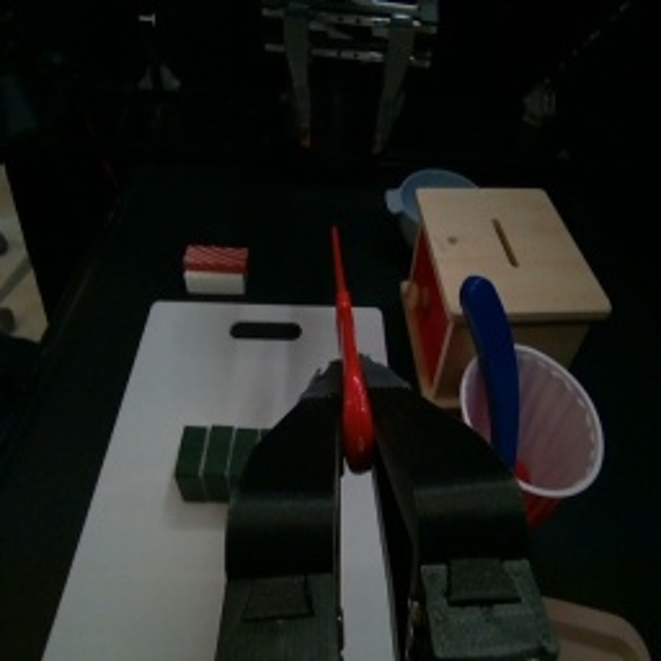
Let me check the distance from point 21,298 to point 140,556.
(A) 256 centimetres (B) 147 centimetres
Answer: B
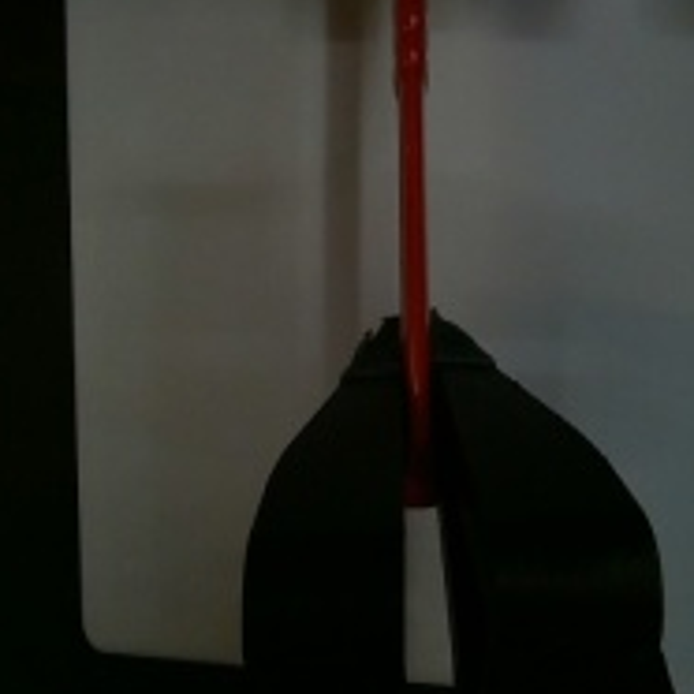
Let me check the distance from point 419,632 to point 498,281.
(A) 25 centimetres (B) 14 centimetres (C) 8 centimetres
Answer: C
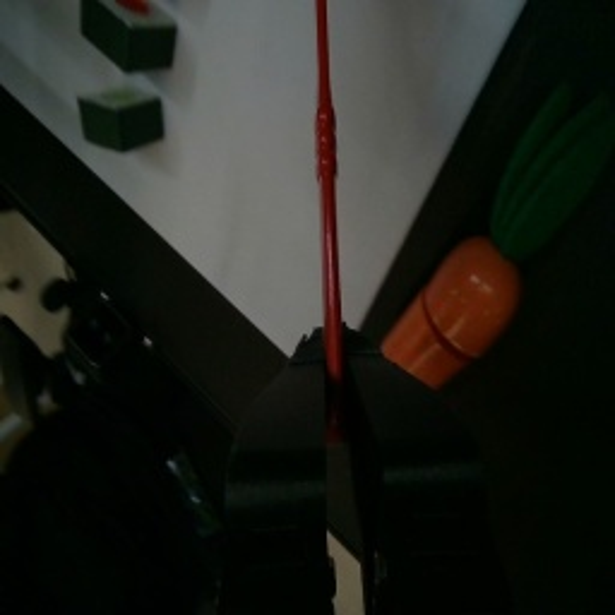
Let me check the distance from point 476,174 to point 548,207.
(A) 15 centimetres (B) 7 centimetres (C) 2 centimetres (D) 3 centimetres
Answer: D
